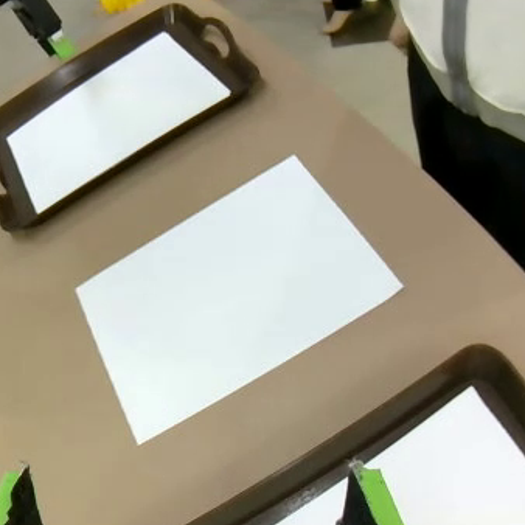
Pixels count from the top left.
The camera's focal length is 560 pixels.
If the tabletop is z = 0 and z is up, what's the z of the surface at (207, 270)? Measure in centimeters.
It's 0.0 cm up.
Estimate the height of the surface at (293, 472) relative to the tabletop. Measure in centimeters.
Its height is 1.6 cm.
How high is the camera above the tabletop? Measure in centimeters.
It's 48.4 cm up.
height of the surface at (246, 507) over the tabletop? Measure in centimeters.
Its height is 1.5 cm.
